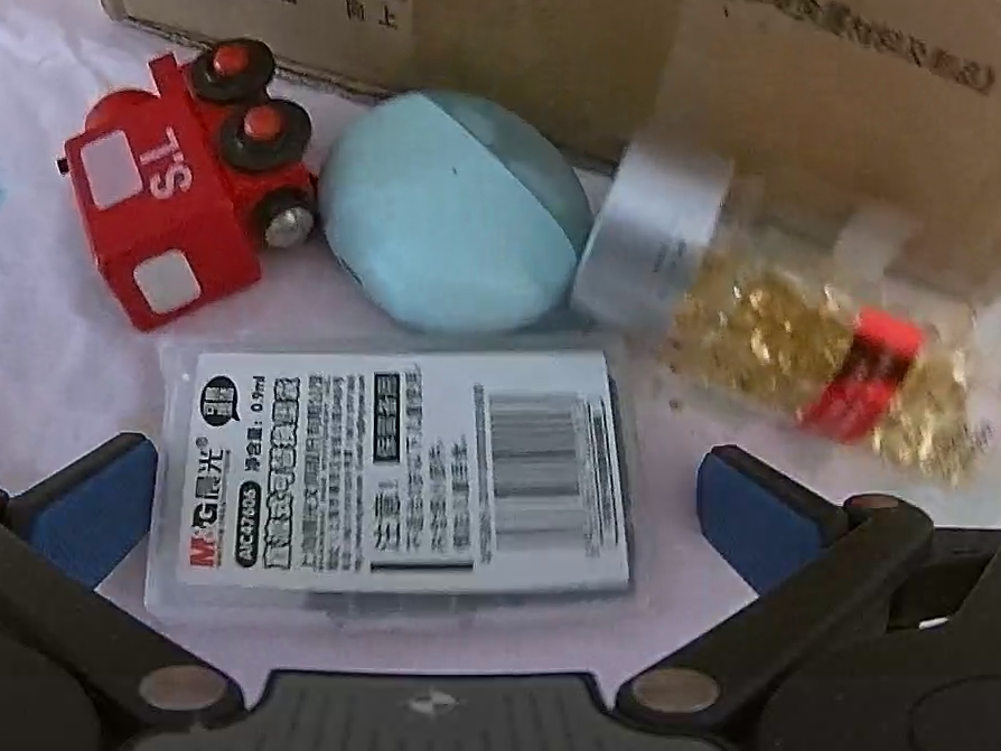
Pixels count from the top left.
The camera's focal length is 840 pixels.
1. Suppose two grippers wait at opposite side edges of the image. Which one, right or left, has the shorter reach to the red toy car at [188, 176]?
Left.
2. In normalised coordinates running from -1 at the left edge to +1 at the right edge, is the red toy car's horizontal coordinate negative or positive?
Negative.
